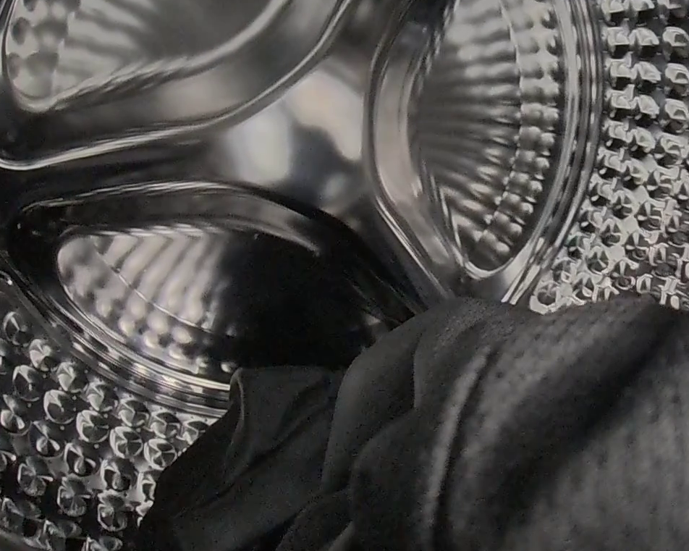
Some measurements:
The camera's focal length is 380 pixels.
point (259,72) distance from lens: 20.6 cm.
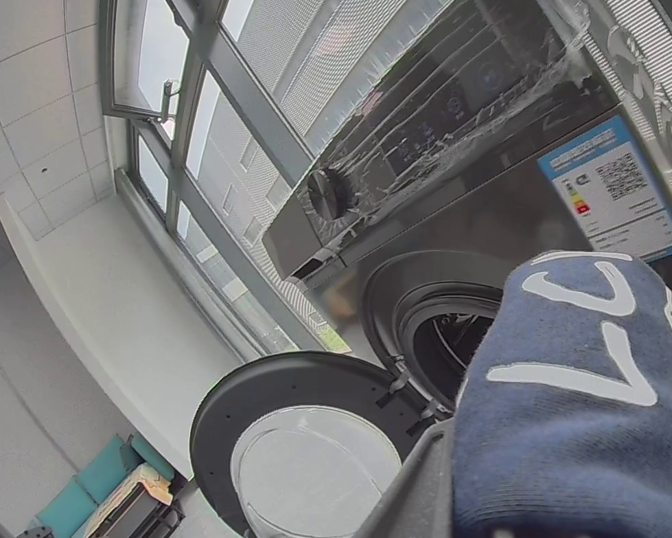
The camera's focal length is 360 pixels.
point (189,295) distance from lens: 400.2 cm.
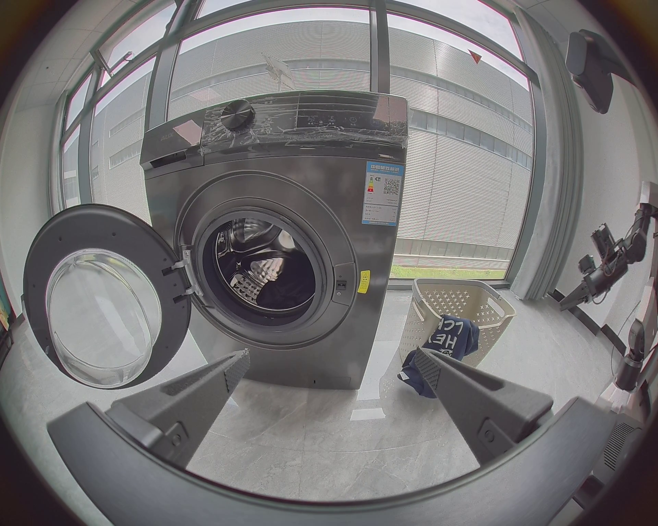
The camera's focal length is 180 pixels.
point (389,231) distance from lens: 31.6 cm.
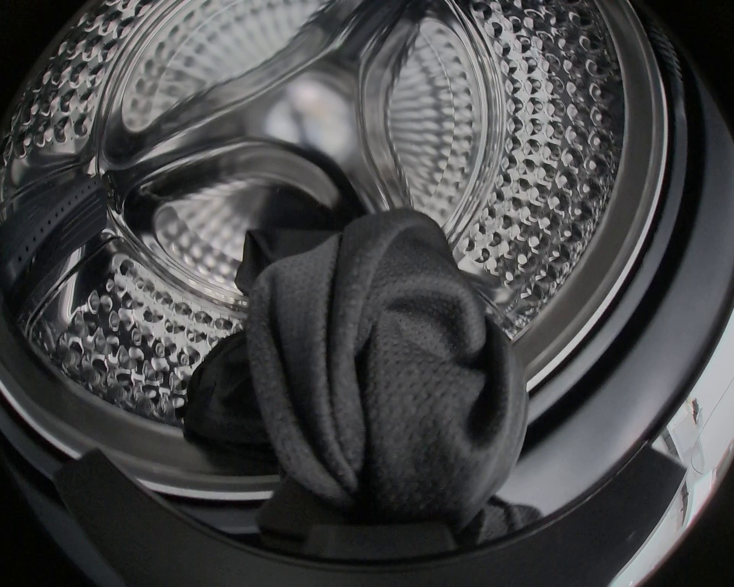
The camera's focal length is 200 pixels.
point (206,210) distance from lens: 16.5 cm.
